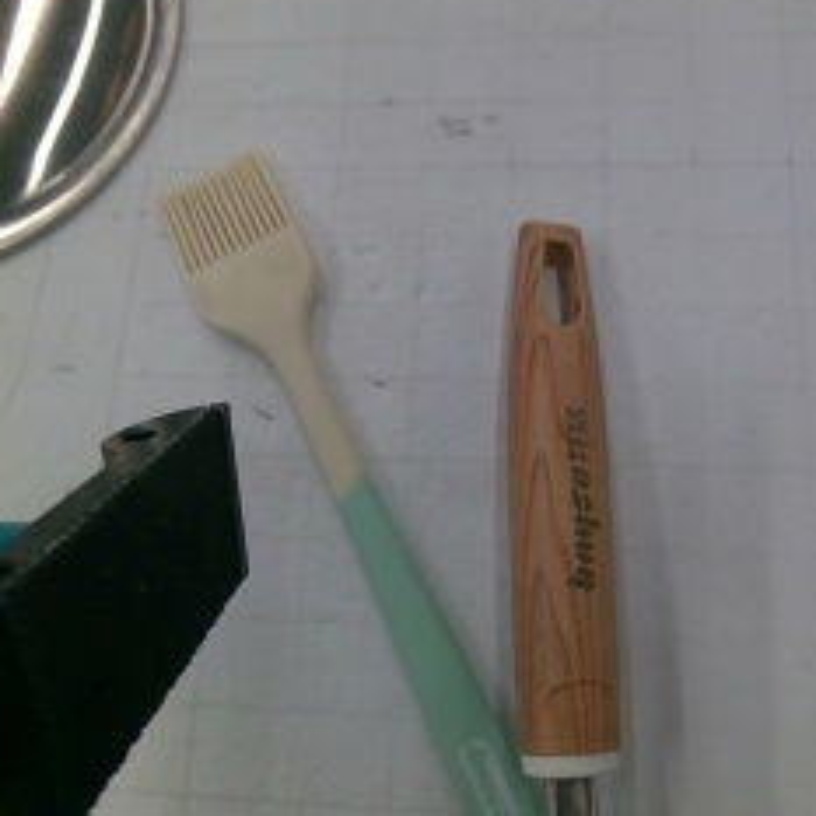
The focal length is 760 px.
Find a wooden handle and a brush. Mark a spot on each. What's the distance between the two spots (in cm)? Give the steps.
Wooden handle: pixel (558, 411), depth: about 16.6 cm
Brush: pixel (232, 225), depth: about 19.8 cm
Difference in the image plane: about 9.6 cm
Depth difference = 19.8 - 16.6 = 3.2 cm
Straight-line distance = sqrt(difference in the image plane^2 + depth difference^2) = sqrt(9.6^2 + 3.2^2) = 10.1 cm
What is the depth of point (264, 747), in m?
0.17
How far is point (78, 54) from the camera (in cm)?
21.3
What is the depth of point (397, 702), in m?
0.17
